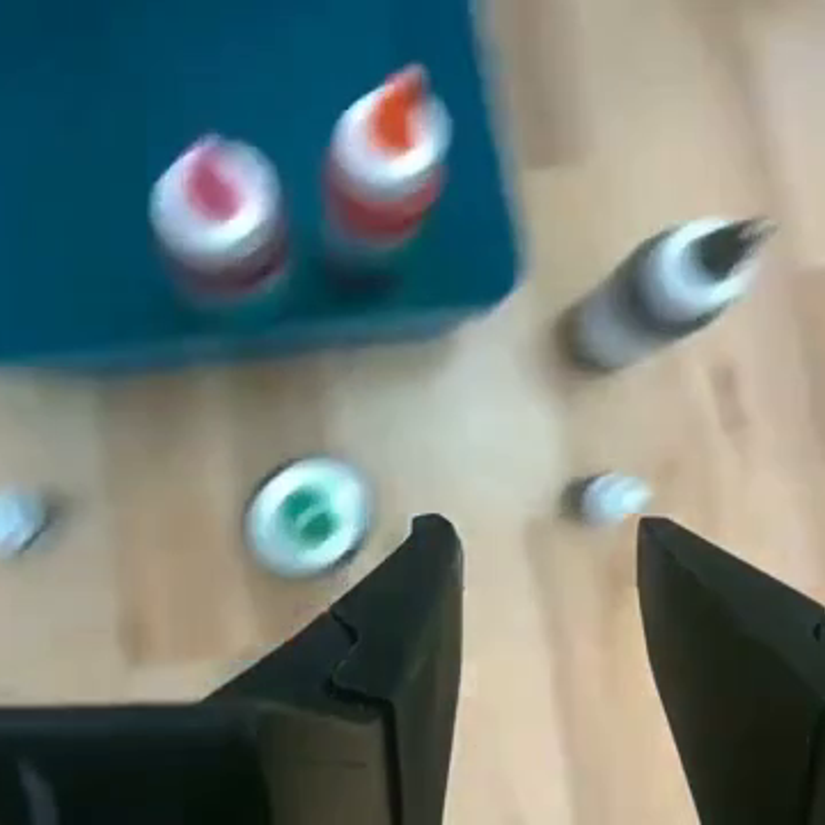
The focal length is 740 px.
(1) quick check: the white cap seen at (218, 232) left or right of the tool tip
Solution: Left.
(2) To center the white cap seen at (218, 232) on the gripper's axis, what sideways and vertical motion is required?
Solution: Left 7.9 centimetres, up 3.3 centimetres.
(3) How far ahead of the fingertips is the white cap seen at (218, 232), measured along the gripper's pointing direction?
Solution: Around 10.3 centimetres.
